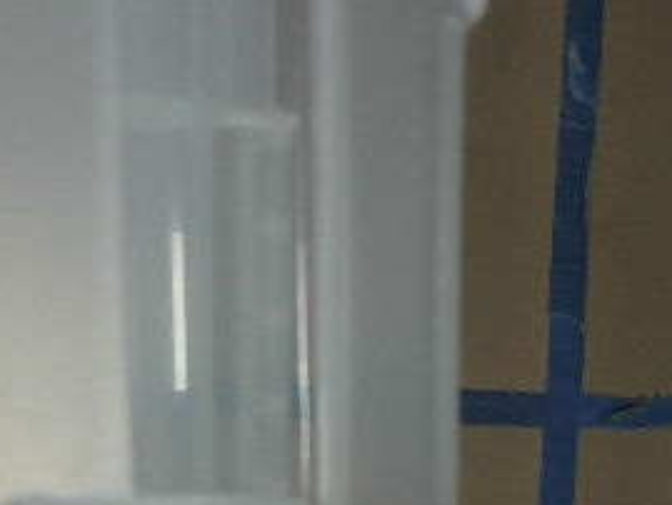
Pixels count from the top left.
(1) Estimate how far the point at [448, 108] lies from the point at [570, 1] in the physical scene. Use m. Answer in a sentence.
Solution: The point at [570, 1] and the point at [448, 108] are 0.042 m apart.
(2) I want to know how far the point at [558, 368] is from the point at [548, 213]. Use m. Answer in a sentence.
Solution: The vector from the point at [558, 368] to the point at [548, 213] has a length of 0.042 m.
(3) What distance separates the point at [470, 328] from the camera? Use m. Answer in a sentence.
Solution: The camera is separated from the point at [470, 328] by 0.312 m.
(4) How much is the distance from the point at [488, 306] to the point at [470, 328]? Use m. Answer in a sentence.
Solution: The distance separating the point at [488, 306] and the point at [470, 328] is roughly 0.008 m.
(5) What depth does the camera see the point at [488, 306] at? Use m. Answer in a sentence.
Solution: The camera is separated from the point at [488, 306] by 0.311 m.
(6) Determine whether the point at [625, 348] is positioned at a distance of less than 0.24 m from the camera. Answer yes or no.
Solution: No
